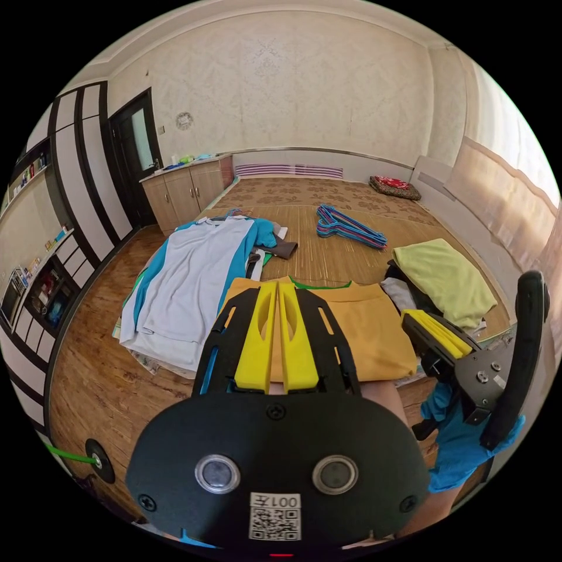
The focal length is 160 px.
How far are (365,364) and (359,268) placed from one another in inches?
15.92

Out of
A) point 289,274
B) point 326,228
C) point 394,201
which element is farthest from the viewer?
point 394,201

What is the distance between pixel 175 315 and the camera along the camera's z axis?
0.450 m

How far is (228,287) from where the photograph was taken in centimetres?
50.8

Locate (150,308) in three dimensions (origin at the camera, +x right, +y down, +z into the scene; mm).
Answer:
(-458, 86, 454)

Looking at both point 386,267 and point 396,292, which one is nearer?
point 396,292

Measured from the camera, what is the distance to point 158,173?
1.300 metres

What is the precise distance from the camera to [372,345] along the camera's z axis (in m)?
0.381

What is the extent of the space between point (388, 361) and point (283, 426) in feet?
1.329

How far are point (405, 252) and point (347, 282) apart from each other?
22.8 cm

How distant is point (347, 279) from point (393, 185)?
1.710 meters

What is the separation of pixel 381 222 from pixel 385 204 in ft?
1.601

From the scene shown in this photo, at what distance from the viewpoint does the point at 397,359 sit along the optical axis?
0.340 metres

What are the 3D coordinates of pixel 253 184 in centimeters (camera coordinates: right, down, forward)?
(-30.2, -102.4, 150.6)

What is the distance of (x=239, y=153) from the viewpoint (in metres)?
1.508

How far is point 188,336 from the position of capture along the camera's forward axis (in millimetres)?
414

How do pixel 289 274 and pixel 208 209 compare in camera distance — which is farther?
pixel 208 209

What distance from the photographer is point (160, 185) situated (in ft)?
4.514

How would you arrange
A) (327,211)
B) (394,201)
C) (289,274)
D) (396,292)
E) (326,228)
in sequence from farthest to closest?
(394,201) → (327,211) → (326,228) → (289,274) → (396,292)

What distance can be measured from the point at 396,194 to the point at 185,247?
2.028 metres

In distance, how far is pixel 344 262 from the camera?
646mm

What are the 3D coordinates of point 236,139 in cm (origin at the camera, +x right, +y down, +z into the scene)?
(-53.0, -163.7, 138.4)

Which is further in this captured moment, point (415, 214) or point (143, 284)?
point (415, 214)
